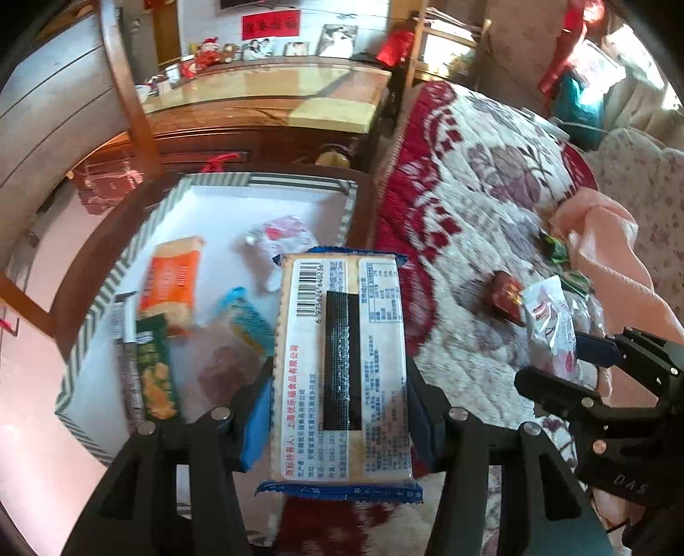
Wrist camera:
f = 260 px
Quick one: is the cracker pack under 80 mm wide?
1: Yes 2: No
1
